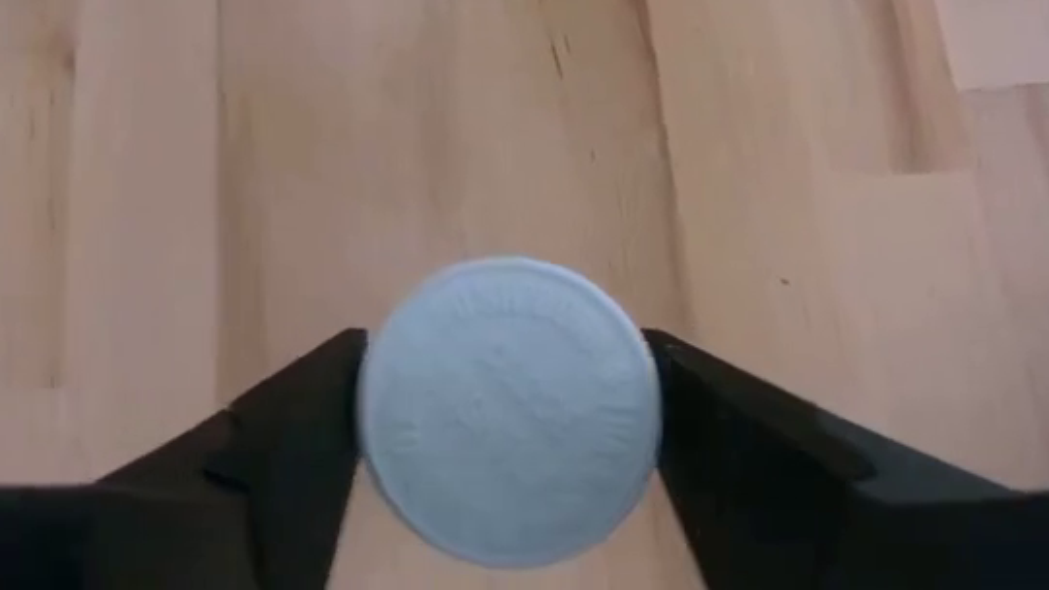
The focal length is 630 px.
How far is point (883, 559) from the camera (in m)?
0.054
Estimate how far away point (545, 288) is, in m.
0.090
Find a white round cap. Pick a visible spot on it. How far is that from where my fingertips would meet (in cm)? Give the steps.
Where the fingertips would meet: at (511, 352), depth ≈ 10.9 cm
White round cap: at (512, 387), depth ≈ 8.8 cm
Forward = object depth − fingertip depth = 8.8 − 10.9 = -2.1 cm
Right of the fingertips ≈ -0.2 cm
Down from the fingertips ≈ 0.1 cm
Straight-line distance = √(forward² + right² + down²) = √((-2.1)² + (-0.2)² + 0.1²) = 2.1 cm
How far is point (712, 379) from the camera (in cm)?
8.3
